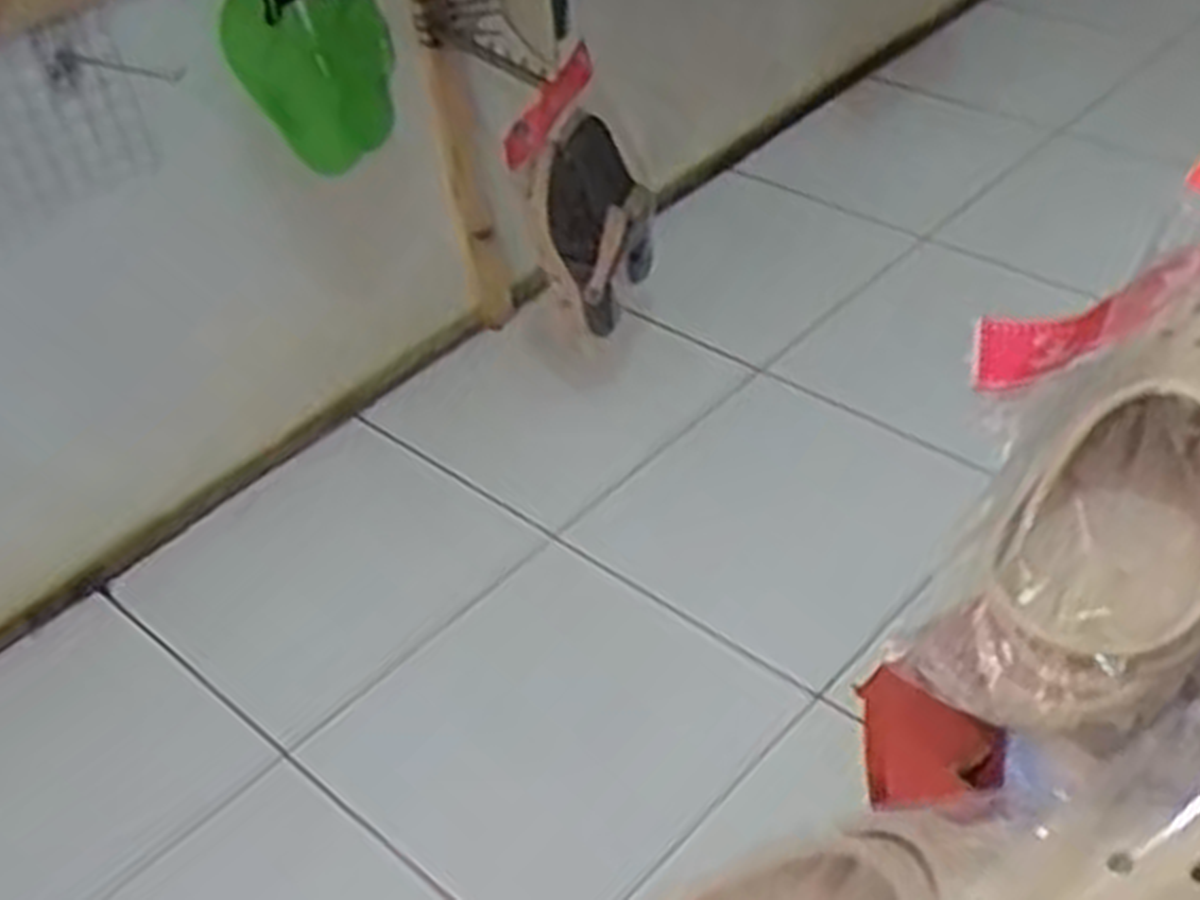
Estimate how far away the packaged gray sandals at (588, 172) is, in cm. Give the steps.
Opposite edges: (577, 42), (602, 337)
True size ~ 37.0 cm
Size in the image = sqrt((602 - 577)**2 + (337 - 42)**2) = 296 px
Focal length ~ 1390 px
Depth = focal length * true size / size in the image = 1390 * 37.0 / 296 = 173.8 cm
